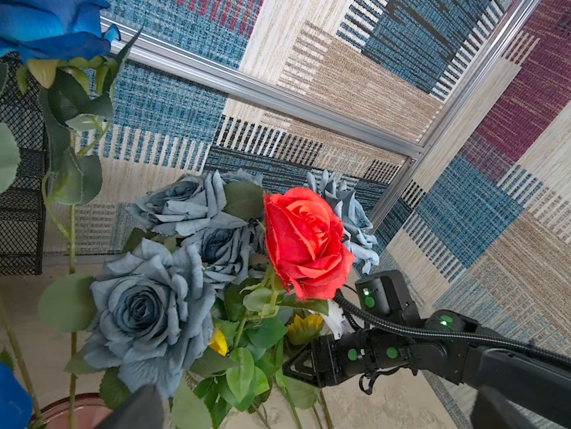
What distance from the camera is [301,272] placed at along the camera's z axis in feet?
0.696

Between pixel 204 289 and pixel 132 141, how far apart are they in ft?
1.332

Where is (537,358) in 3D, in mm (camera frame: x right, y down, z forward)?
(291, 155, 321)

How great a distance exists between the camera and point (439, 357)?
1.196ft

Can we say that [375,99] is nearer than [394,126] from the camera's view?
Yes

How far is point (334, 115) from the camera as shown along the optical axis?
2.111ft

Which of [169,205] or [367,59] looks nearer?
[169,205]

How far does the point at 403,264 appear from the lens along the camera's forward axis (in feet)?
2.985

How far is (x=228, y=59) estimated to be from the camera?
0.528 m

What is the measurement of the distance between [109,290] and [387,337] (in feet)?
1.134

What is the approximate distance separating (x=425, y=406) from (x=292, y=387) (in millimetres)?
355

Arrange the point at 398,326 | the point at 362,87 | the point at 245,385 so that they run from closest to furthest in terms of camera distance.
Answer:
the point at 245,385 < the point at 398,326 < the point at 362,87

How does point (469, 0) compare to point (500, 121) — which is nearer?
point (469, 0)

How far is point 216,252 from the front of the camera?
26.9 centimetres

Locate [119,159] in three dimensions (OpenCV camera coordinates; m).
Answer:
(-0.266, -0.083, 0.560)

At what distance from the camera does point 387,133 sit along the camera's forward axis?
77.8 cm

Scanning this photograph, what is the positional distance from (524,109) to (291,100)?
1.761ft

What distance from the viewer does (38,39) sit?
20.3cm

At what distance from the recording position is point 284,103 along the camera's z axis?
58.4 cm

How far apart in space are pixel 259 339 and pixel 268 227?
164 millimetres

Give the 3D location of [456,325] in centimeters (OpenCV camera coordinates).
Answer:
(22.2, 13.5, 37.7)

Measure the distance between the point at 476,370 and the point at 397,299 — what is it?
12.2 cm

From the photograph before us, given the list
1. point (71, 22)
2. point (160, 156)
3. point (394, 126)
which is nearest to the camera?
point (71, 22)
